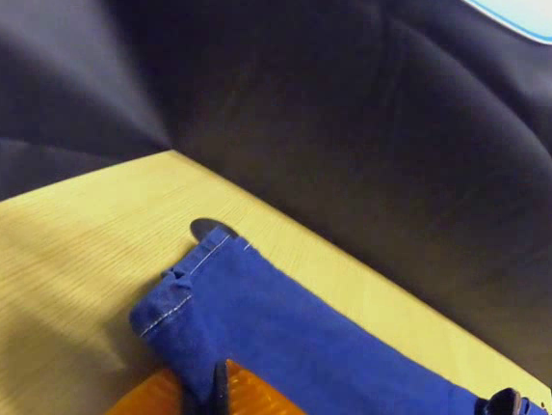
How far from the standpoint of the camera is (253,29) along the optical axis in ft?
0.840

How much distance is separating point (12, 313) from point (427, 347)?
374 mm

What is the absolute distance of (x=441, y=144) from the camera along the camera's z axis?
26.6cm

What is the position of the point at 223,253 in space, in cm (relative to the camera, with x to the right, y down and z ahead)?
(-3.9, 3.9, 22.8)

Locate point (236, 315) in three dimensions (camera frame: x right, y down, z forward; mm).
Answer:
(-23, 78, 186)

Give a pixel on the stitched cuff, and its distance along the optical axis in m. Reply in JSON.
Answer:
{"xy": [180, 289], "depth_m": 0.172}

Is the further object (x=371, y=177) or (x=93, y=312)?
(x=371, y=177)

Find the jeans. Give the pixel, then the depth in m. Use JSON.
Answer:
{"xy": [305, 347], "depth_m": 0.193}

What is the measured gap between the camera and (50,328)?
113mm

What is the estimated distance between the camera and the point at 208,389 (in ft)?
0.352

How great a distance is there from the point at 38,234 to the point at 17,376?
0.112 m

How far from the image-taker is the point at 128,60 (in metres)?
0.302

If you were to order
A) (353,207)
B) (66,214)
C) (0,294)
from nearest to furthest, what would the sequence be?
(0,294) < (66,214) < (353,207)

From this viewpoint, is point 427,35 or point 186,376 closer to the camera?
point 186,376

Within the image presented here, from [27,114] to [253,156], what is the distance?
291mm

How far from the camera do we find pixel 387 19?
0.702 feet

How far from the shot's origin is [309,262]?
12.29 inches

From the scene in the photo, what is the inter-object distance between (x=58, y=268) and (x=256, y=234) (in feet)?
0.633

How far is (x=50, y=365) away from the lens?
0.316 ft
